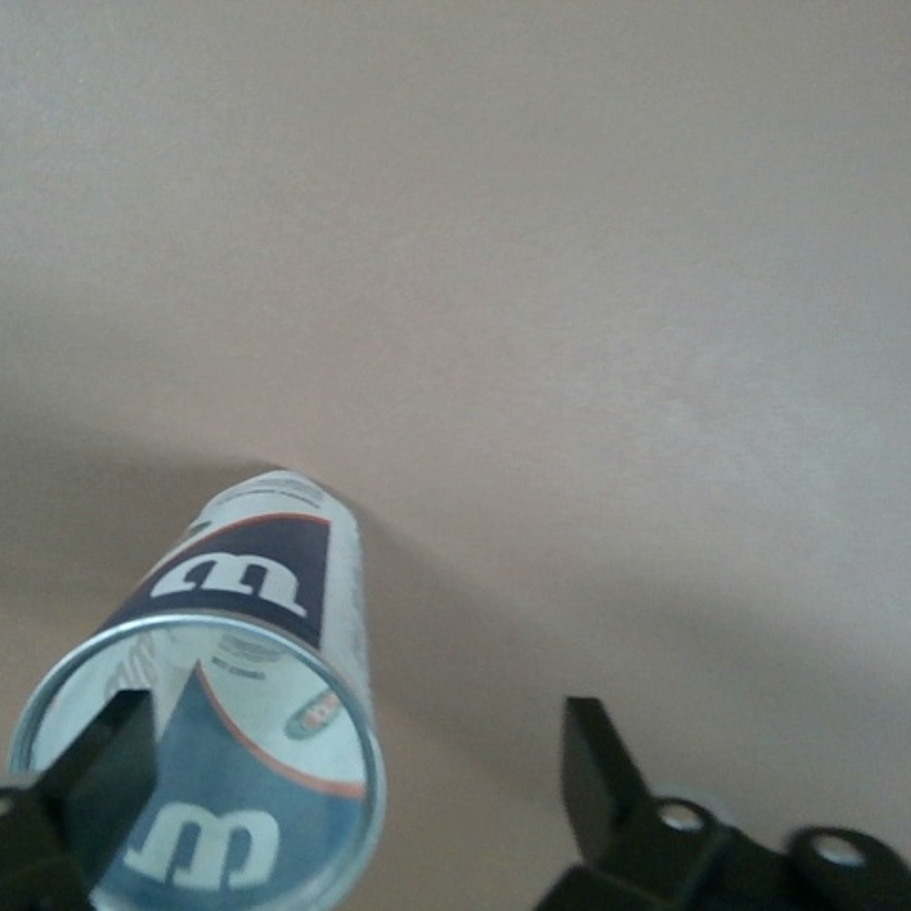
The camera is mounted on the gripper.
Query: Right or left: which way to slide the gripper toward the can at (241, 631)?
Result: Left
